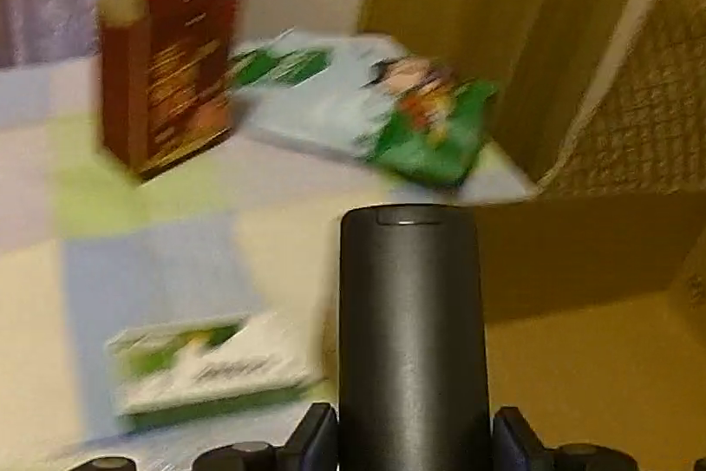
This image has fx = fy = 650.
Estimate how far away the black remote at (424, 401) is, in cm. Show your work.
True size ≈ 3.3 cm
Opposite edges: (338, 403), (488, 400)
Apparent size = sqrt((488 - 338)^2 + (403 - 400)^2) = 150 px
Depth = focal length * true size / apparent size = 650 * 3.3 / 150 = 14.3 cm
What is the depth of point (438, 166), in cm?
56.2
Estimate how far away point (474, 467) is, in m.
0.131
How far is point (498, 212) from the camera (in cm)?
39.3
